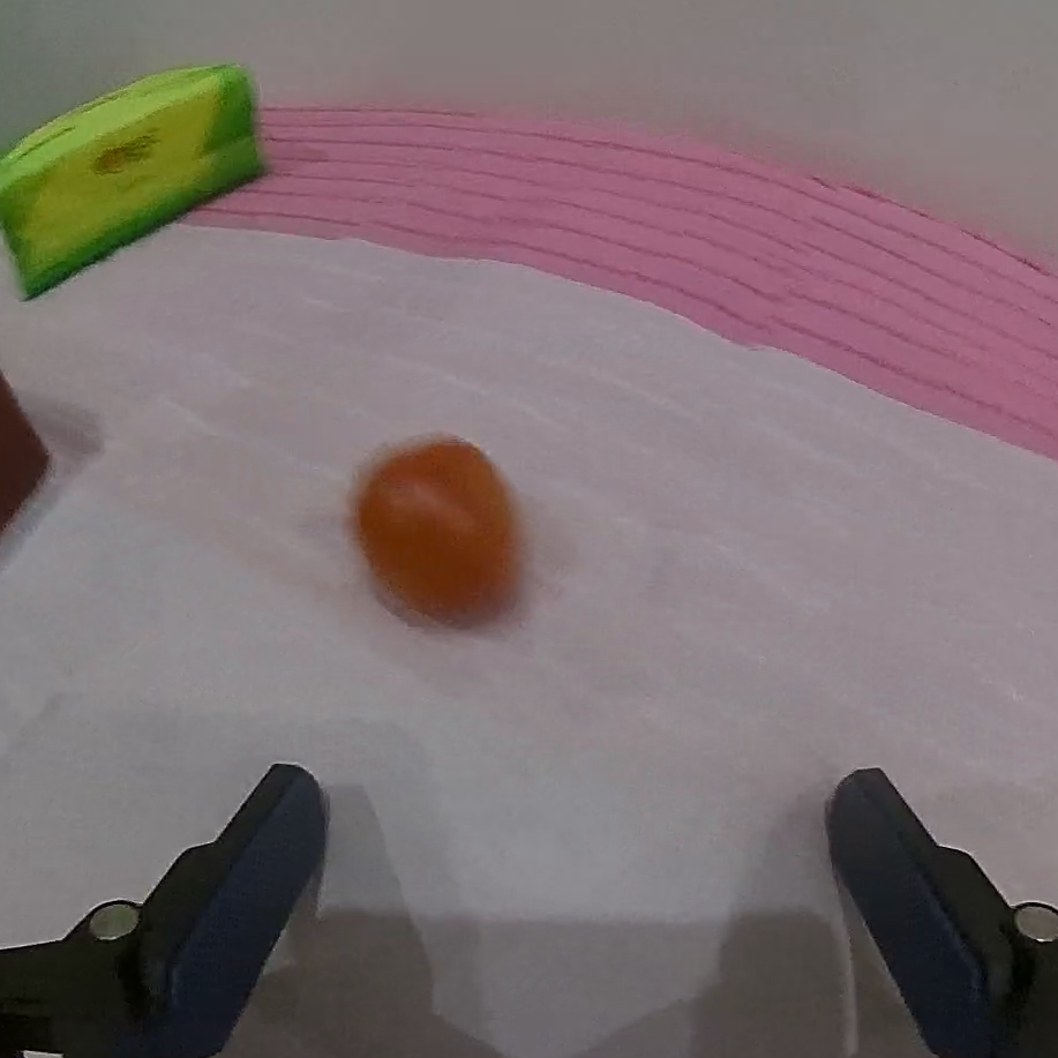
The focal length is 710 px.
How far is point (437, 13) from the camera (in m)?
0.28
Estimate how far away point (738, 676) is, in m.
0.13
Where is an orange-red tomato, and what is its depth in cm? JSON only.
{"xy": [434, 512], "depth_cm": 12.4}
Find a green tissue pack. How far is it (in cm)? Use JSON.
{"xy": [120, 164], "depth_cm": 22.5}
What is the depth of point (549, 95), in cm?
29.6
